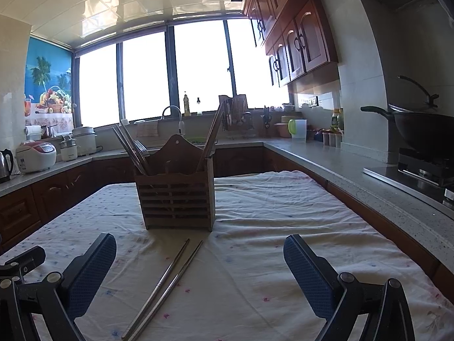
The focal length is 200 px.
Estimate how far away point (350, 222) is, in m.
0.310
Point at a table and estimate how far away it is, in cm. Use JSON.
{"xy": [275, 262], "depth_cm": 25.9}
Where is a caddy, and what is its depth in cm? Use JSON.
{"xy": [176, 193], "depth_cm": 37.2}
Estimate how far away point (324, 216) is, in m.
0.358
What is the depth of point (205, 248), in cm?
32.1
